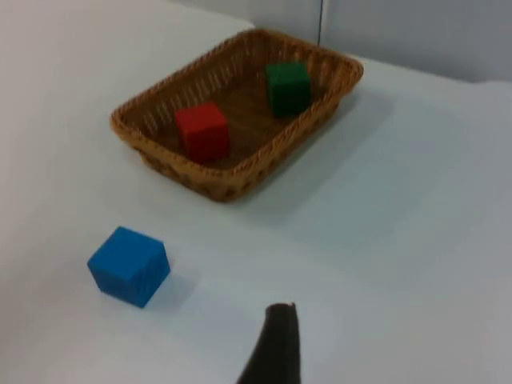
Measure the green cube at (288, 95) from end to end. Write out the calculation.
Physical size ≈ 6.4 cm
Opposite edges: (285, 63), (291, 114)
Size in the image = √((291 − 285)² + (114 − 63)²) = 51 px
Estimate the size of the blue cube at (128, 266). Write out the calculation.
Physical size ≈ 6.7 cm
Opposite edges: (108, 294), (150, 238)
Size in the image = √((150 − 108)² + (294 − 238)²) = 70 px
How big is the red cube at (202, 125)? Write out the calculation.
Physical size ≈ 6.4 cm
Opposite edges: (197, 105), (212, 159)
Size in the image = √((212 − 197)² + (159 − 105)²) = 56 px
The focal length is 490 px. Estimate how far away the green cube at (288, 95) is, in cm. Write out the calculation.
Depth = focal length × physical size ÷ size in the image = 490 × 6.4 ÷ 51 = 61.5 cm
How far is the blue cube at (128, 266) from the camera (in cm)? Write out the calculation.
Depth = focal length × physical size ÷ size in the image = 490 × 6.7 ÷ 70 = 46.9 cm
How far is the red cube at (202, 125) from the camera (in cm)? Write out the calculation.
Depth = focal length × physical size ÷ size in the image = 490 × 6.4 ÷ 56 = 56.0 cm
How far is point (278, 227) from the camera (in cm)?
52.1
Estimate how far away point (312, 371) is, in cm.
41.0
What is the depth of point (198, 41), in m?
0.804
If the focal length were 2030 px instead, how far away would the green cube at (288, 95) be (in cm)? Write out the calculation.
Depth = focal length × physical size ÷ size in the image = 2030 × 6.4 ÷ 51 = 254.7 cm
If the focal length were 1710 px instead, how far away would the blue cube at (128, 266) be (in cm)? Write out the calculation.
Depth = focal length × physical size ÷ size in the image = 1710 × 6.7 ÷ 70 = 163.7 cm
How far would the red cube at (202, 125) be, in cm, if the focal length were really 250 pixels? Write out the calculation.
Depth = focal length × physical size ÷ size in the image = 250 × 6.4 ÷ 56 = 28.6 cm
